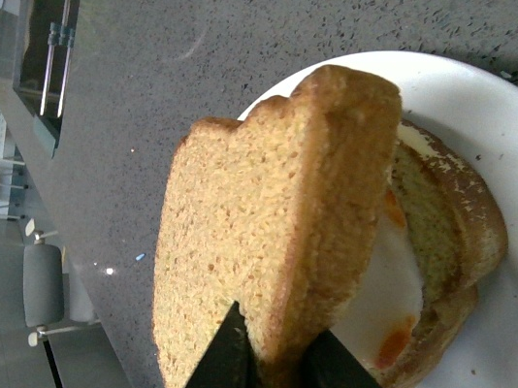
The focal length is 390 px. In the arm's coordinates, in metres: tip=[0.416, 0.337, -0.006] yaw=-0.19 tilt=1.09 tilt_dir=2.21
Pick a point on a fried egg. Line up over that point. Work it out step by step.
Fried egg: at (390, 285)
Spot straight below the gripper: (425, 295)
Offset right in the picture ≈ 0.011 m (measured parallel to the ground, though from here the point appears left of the landing spot)
Offset up in the picture ≈ 0.005 m
Picture right, in the arm's axes = (cos(yaw), sin(yaw)) = (cos(-0.19), sin(-0.19)) = (0.982, -0.189)
Picture up, in the arm's axes = (-sin(yaw), cos(yaw)) = (0.189, 0.982)
Move = offset right × picture right + offset up × picture up = 0.011 × (0.982, -0.189) + 0.005 × (0.189, 0.982) = (0.012, 0.003) m
New position = tip + move = (0.416, 0.337) + (0.012, 0.003) = (0.428, 0.340) m
Distance to move = √(0.012² + 0.003²) = 0.012 m
Lined up before the move (within 0.02 m)? 0.012 < 0.02, so yes
